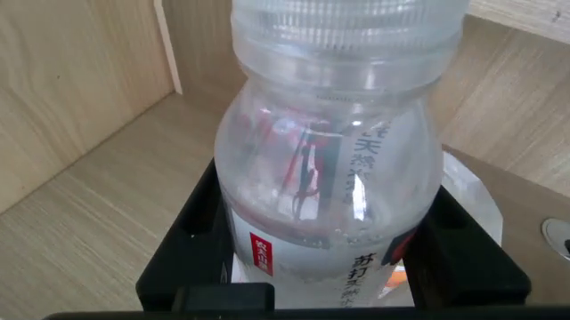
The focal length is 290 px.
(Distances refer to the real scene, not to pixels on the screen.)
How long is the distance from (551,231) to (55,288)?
1.882 ft

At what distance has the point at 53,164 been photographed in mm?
350

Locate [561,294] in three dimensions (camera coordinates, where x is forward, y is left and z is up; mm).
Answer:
(324, -319, -158)

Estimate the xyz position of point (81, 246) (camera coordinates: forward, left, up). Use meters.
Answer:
(0.294, 0.208, -0.093)

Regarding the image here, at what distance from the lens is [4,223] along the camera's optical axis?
29.9 cm

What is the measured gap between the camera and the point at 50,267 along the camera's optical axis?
0.914ft

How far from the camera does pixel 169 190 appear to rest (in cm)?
34.8

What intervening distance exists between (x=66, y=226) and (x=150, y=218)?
8.4 centimetres

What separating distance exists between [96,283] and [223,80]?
341mm

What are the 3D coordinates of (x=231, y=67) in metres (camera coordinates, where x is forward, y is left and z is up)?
(0.473, 0.085, 0.148)

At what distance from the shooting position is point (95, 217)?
0.32m

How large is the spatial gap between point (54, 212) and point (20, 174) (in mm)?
74

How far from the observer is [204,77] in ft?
1.62

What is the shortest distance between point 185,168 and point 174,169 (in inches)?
0.56

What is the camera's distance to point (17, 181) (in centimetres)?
32.9

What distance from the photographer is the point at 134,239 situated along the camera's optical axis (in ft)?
1.00

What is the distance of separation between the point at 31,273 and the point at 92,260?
52mm

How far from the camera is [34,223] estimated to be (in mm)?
302
